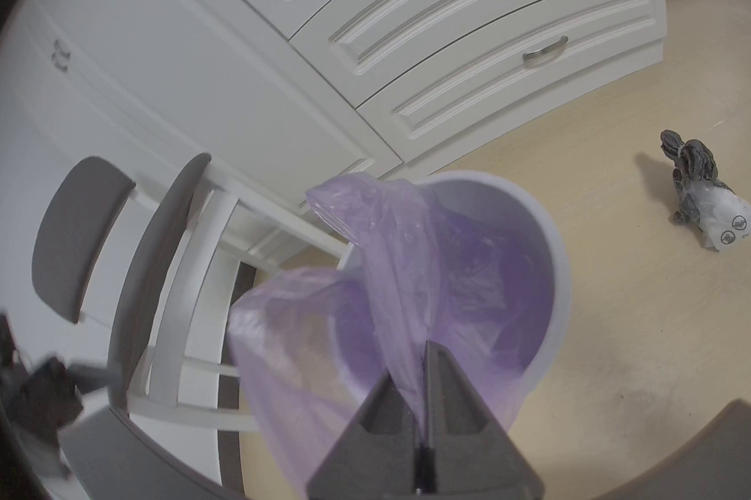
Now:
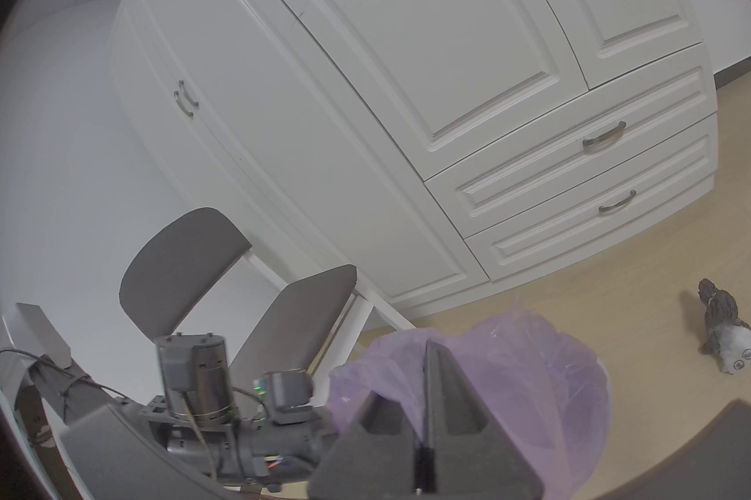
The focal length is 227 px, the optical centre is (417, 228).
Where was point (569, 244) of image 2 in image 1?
[491, 105]
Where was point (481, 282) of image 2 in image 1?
[393, 166]
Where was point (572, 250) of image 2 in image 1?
[496, 115]
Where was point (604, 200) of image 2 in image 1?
[528, 46]
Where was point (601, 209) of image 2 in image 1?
[525, 57]
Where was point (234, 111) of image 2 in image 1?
out of view
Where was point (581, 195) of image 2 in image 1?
[496, 36]
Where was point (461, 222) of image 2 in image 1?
[346, 86]
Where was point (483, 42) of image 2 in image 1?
out of view
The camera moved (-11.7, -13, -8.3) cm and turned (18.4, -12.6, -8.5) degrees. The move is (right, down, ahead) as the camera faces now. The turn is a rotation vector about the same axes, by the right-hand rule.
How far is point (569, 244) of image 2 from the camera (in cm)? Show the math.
Same point in image 1: (491, 105)
Lens distortion: too large to triangulate
Depth ≈ 54.1 cm
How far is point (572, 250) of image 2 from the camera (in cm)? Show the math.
Same point in image 1: (496, 115)
Lens distortion: too large to triangulate
Depth ≈ 56.1 cm
